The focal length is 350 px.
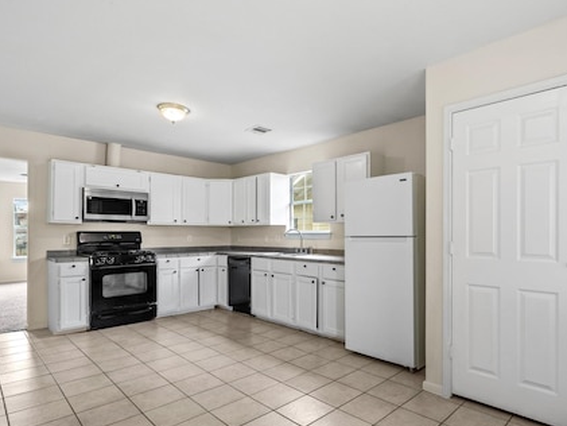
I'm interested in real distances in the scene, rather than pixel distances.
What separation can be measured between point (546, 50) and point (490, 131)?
0.58 metres

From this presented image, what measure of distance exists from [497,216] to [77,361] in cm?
407

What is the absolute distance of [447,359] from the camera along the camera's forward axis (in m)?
2.42

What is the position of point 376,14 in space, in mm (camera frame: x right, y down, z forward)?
(603, -1239, 2194)

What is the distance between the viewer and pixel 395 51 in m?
2.60

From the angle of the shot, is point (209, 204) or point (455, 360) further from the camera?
point (209, 204)

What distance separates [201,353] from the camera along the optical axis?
373 centimetres

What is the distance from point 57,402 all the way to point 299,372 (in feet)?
6.05

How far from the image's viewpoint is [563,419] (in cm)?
184

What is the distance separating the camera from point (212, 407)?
253 centimetres

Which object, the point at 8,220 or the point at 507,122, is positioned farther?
the point at 8,220

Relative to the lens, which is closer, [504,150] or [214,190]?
[504,150]

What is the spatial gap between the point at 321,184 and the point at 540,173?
2.84m

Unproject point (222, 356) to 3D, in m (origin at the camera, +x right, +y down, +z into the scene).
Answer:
(-0.59, 1.49, 3.61)

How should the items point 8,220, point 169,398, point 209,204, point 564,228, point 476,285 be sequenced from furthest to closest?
point 8,220
point 209,204
point 169,398
point 476,285
point 564,228

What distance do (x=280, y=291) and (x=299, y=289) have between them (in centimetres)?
41

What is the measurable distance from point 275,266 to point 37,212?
3.24 m

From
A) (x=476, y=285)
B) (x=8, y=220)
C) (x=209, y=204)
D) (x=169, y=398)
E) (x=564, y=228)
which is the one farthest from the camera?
(x=8, y=220)

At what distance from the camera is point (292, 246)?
18.4 ft

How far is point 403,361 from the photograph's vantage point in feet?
9.66

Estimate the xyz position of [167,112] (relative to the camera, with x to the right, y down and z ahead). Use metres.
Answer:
(-1.16, -1.03, 3.96)

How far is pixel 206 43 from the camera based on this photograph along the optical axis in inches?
108

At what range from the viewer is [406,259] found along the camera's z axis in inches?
118
